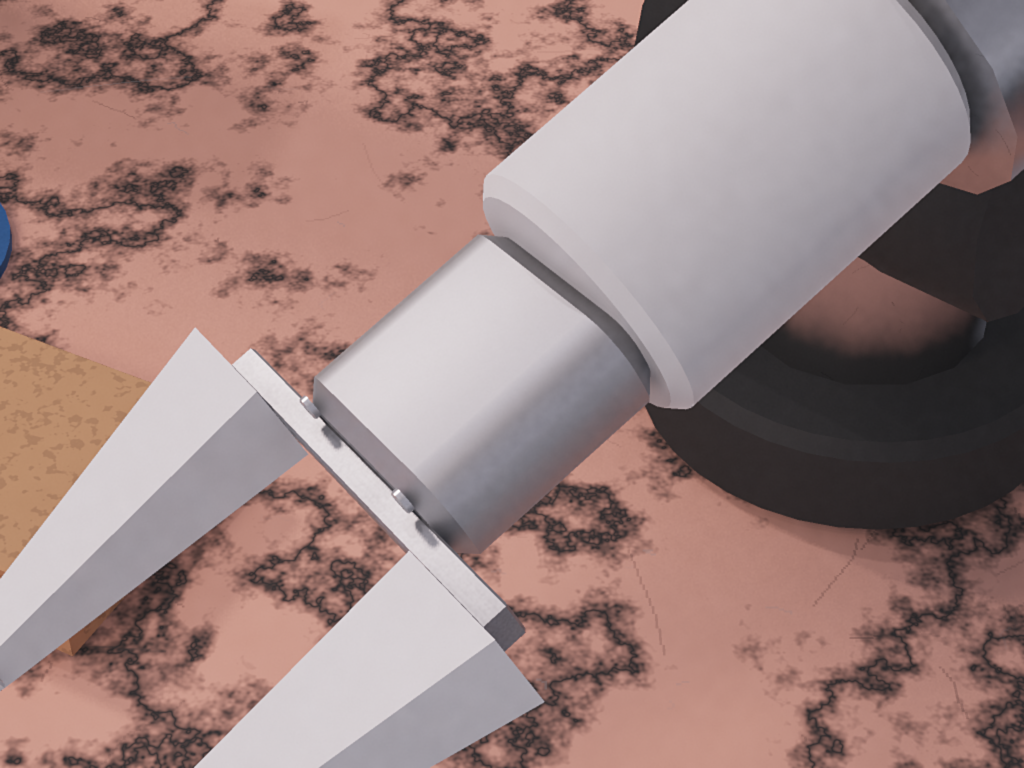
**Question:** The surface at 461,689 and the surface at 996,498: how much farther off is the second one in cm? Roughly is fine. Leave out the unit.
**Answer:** 24

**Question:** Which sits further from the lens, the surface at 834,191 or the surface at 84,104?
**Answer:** surface at 84,104

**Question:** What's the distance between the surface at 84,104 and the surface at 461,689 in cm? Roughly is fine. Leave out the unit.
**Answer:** 46

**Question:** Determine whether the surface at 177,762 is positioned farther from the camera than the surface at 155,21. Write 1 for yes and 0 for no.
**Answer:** 0

